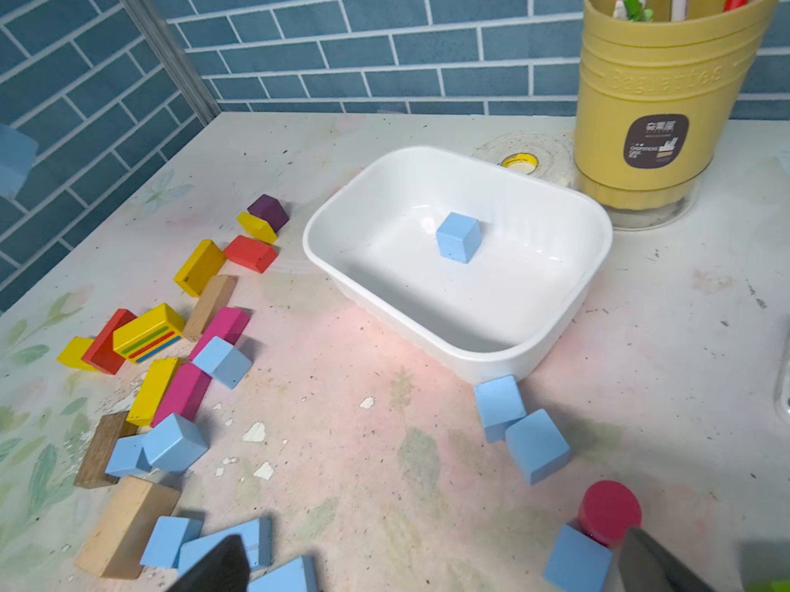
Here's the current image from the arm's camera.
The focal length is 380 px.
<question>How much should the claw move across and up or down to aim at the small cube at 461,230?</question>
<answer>right: 1.2 in, up: 0.4 in</answer>
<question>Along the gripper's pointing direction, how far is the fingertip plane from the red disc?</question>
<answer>about 3.4 in</answer>
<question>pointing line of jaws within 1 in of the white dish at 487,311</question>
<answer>no</answer>
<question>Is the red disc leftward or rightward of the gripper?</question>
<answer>right</answer>
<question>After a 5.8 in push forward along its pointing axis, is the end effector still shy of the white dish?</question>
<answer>yes</answer>
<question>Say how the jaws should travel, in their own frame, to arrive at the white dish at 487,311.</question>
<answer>right: 2.1 in, down: 1.8 in, forward: 9.6 in</answer>
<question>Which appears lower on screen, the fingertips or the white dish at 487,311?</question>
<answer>the fingertips</answer>
